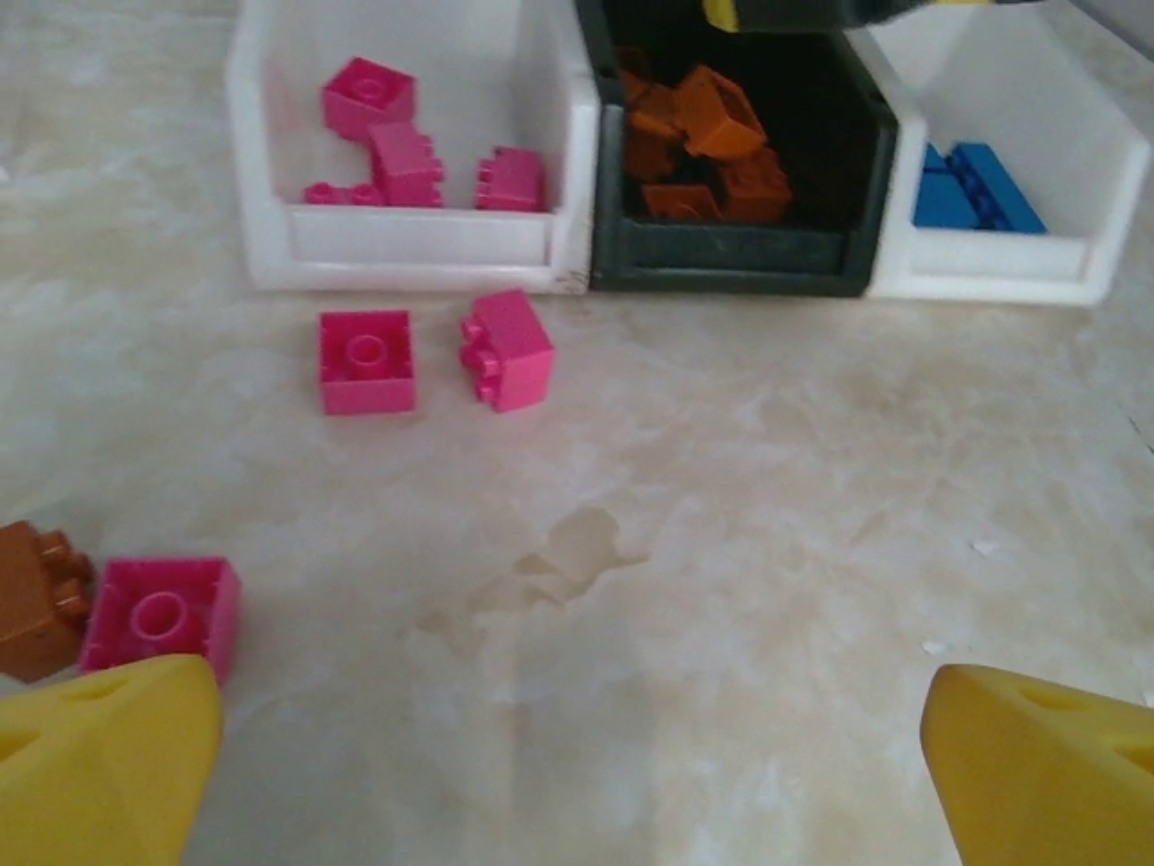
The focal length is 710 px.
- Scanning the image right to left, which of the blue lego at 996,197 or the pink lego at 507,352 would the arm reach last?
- The pink lego
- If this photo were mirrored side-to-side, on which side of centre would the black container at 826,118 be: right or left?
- Left
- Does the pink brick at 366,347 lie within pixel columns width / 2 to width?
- No
